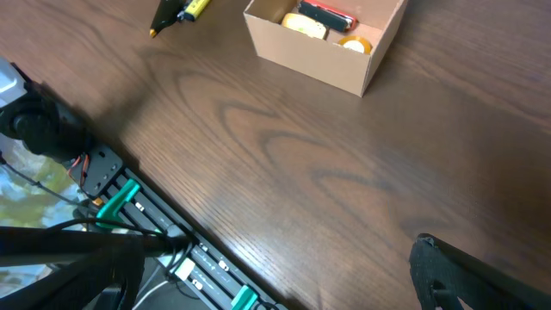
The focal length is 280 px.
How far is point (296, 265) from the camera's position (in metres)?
0.37

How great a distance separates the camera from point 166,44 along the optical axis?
0.53 m

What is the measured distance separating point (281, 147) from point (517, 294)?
0.37 meters

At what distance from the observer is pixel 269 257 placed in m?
0.38

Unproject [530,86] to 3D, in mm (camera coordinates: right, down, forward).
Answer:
(364, -95, 391)

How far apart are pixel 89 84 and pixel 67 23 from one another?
0.609 feet

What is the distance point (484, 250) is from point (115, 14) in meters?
0.76

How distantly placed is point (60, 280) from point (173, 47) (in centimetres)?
53.0

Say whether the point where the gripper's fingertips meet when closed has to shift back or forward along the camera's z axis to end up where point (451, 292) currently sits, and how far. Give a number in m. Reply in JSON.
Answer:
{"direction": "back", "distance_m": 0.021}

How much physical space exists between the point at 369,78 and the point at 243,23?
0.25 m

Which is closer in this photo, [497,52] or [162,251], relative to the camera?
[162,251]

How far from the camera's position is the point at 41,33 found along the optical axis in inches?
23.55

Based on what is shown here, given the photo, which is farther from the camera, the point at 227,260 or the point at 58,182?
the point at 58,182

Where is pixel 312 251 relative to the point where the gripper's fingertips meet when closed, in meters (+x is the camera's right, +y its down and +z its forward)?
(0.052, 0.095, 0.274)

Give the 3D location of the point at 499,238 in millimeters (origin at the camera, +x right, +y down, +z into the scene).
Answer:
(277, 104, 337)

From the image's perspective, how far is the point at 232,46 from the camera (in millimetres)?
499

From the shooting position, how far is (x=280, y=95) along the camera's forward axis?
451 mm

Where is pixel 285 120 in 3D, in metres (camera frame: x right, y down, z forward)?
(0.019, -0.052, 0.436)

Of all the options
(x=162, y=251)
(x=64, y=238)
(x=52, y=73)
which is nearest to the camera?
(x=64, y=238)

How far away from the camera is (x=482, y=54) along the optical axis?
418 millimetres

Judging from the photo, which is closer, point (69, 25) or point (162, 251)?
point (162, 251)

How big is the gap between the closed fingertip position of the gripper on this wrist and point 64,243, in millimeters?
195

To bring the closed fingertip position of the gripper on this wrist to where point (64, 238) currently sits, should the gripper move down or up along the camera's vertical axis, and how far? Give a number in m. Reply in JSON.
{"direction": "down", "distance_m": 0.029}

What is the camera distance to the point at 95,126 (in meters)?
0.49

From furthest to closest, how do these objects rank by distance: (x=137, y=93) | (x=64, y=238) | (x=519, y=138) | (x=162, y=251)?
(x=137, y=93)
(x=519, y=138)
(x=162, y=251)
(x=64, y=238)

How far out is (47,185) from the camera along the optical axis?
42.9 cm
